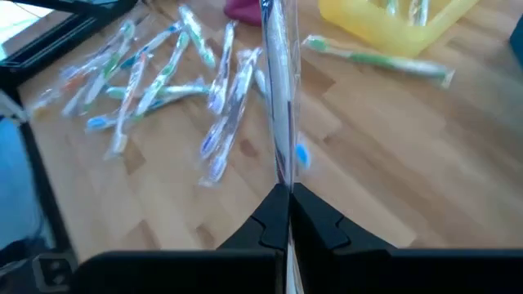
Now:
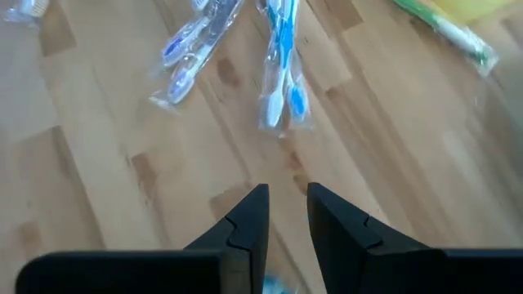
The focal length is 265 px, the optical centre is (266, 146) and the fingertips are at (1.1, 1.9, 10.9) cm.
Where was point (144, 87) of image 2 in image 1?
[193, 177]
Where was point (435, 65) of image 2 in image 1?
[404, 94]
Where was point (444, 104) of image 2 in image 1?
[422, 120]
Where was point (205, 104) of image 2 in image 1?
[237, 175]
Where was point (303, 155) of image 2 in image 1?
[317, 190]
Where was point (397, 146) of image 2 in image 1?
[394, 163]
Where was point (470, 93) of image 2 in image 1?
[441, 105]
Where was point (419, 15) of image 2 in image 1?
[376, 64]
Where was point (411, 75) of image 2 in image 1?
[387, 107]
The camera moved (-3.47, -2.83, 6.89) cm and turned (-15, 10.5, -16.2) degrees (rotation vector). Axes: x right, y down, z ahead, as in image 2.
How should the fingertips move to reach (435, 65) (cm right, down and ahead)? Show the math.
In image 1: (404, 94)
Lens distortion: small
With the camera's turn undone = (404, 94) rotated by (15, -10.5, 16.2) degrees = (373, 60)
Disparity in x = 373 - 435 = -62 px
Pixels from centre = 373 - 266 = 107 px
Depth = (focal length * move right - pixels from centre * move ahead) / disparity = (265 * (-3.47) - 107 * 6.89) / (-62) = (-919.55 - 737.23) / (-62) = -1656.78 / (-62) = 26.7 cm
Right of the camera ≈ 17.2 cm
Down from the camera ≈ -8.3 cm
Offset = (right, down, depth) - fingertips = (17.2, -8.3, 26.7) - (1.1, 1.9, 10.9) = (16.1, -10.2, 15.8) cm
Would closing now pinch that exact spot? no
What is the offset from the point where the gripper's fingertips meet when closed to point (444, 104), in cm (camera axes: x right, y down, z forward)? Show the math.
In image 1: (422, 120)
Lens distortion: small
With the camera's turn undone = (422, 120) rotated by (15, -10.5, 16.2) degrees = (378, 90)
Disparity in x = 378 - 444 = -66 px
Pixels from centre = 378 - 266 = 112 px
Depth = (focal length * move right - pixels from centre * move ahead) / disparity = (265 * (-3.47) - 112 * 6.89) / (-66) = (-919.55 - 771.68) / (-66) = -1691.23 / (-66) = 25.6 cm
Right of the camera ≈ 17.4 cm
Down from the camera ≈ -4.1 cm
Offset = (right, down, depth) - fingertips = (17.4, -4.1, 25.6) - (1.1, 1.9, 10.9) = (16.3, -6.0, 14.7) cm
Would closing now pinch that exact spot? no
